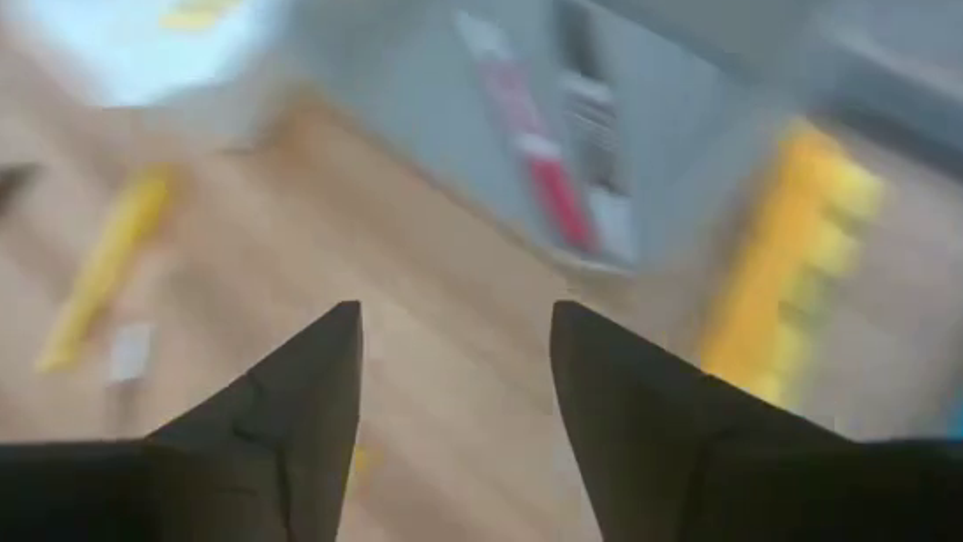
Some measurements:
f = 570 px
* **sensor-to-yellow highlighter at <139, 206> distance (cm):** 33.5
* **the yellow highlighter at <139, 206> length (cm):** 13.3
